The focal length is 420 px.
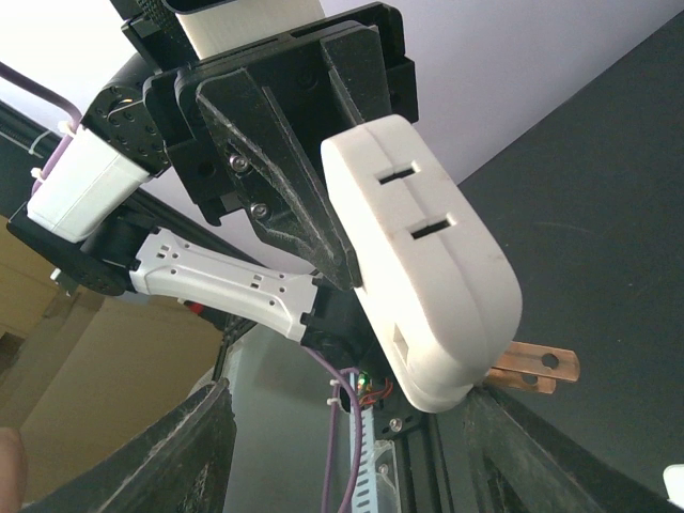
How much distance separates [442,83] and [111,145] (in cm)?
49.0

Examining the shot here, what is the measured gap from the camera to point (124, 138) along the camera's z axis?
0.274 meters

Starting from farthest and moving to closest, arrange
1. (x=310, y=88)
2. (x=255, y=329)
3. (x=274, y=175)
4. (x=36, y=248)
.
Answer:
(x=255, y=329) → (x=36, y=248) → (x=310, y=88) → (x=274, y=175)

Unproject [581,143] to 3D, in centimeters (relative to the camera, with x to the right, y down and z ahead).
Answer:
(29.6, -13.8, 50.1)

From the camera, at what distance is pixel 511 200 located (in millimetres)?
543

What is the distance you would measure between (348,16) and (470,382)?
0.475 ft

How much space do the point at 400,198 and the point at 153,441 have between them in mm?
57

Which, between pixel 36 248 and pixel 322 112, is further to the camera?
pixel 36 248

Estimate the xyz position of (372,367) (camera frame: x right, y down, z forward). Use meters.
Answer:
(0.042, 0.131, 0.500)

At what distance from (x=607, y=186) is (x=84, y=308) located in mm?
3314

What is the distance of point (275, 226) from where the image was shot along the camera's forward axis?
0.156 m

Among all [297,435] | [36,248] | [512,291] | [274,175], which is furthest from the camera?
[297,435]

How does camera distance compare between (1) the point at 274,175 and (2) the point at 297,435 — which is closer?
(1) the point at 274,175

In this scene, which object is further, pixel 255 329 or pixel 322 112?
pixel 255 329

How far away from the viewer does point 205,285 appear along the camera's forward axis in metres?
0.440

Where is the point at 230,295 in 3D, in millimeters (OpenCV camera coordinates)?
(-114, 40, 444)

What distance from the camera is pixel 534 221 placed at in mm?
493

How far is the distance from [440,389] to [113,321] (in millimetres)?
3366

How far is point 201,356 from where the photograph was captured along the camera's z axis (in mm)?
3161

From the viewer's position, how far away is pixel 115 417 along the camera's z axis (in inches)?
107.15

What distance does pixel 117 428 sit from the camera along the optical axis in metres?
2.696

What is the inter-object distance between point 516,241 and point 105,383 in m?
3.022

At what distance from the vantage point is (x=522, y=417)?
0.078 metres
